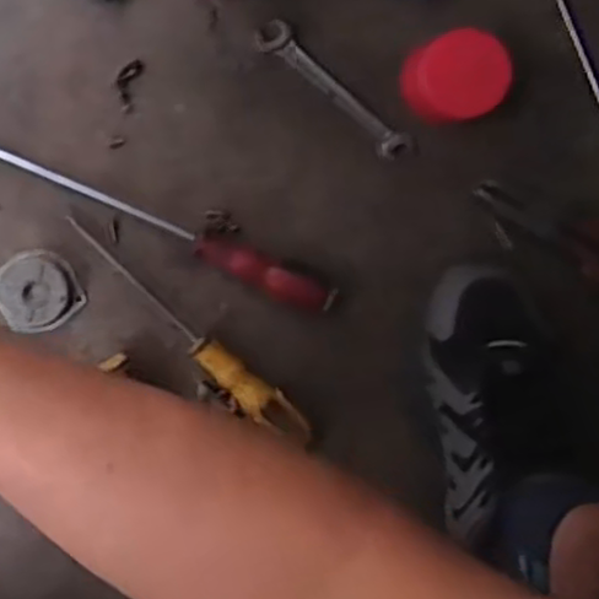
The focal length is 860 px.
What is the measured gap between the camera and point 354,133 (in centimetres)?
68.2

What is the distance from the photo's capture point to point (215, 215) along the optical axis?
0.670 meters

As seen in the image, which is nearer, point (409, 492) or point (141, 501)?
point (141, 501)

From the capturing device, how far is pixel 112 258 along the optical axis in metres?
0.656

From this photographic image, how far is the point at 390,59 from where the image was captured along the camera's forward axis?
694mm

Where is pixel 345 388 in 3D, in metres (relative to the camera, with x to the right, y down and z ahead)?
(0.035, 0.071, 0.719)

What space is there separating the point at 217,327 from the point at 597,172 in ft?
1.086

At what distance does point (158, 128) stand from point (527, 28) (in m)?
0.303

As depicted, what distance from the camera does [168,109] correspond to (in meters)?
0.655

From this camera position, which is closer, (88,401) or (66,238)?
(88,401)

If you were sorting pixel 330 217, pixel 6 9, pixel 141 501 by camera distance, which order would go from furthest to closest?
pixel 330 217
pixel 6 9
pixel 141 501

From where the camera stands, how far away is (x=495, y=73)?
0.624 meters

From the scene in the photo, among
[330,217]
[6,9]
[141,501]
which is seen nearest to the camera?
[141,501]

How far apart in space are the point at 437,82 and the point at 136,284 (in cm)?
27.1

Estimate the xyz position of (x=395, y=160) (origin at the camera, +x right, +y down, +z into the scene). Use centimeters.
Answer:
(7.5, -11.2, 69.5)

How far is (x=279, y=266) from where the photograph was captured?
0.653m

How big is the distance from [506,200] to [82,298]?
348mm

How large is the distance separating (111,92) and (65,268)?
0.460ft

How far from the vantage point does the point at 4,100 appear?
0.631 metres

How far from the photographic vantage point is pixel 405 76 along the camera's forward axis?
27.07 inches

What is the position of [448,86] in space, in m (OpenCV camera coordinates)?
(0.106, -0.155, 0.629)

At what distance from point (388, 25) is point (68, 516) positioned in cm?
48.2

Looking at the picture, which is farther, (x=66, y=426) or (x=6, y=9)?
(x=6, y=9)
